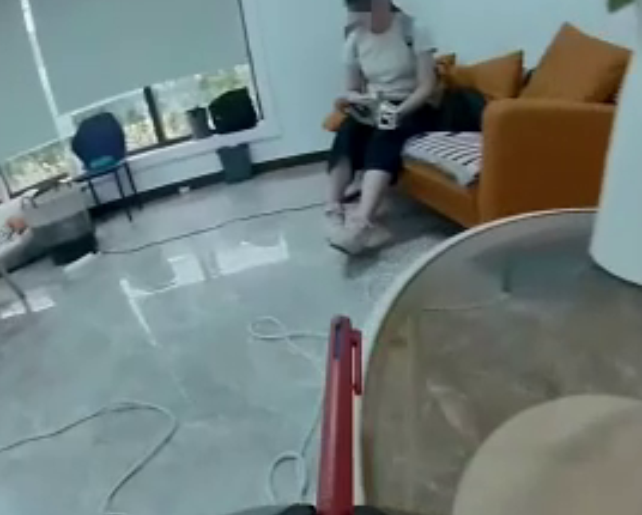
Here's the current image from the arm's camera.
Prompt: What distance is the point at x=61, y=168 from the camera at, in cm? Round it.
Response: approximately 296 centimetres

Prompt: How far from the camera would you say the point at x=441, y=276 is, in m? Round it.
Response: approximately 0.30 metres

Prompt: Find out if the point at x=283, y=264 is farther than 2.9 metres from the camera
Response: no

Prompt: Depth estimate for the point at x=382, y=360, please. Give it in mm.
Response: approximately 223 millimetres

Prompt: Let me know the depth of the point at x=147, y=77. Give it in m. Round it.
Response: approximately 2.82 metres

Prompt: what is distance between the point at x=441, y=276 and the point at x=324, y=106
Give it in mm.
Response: approximately 3031 millimetres

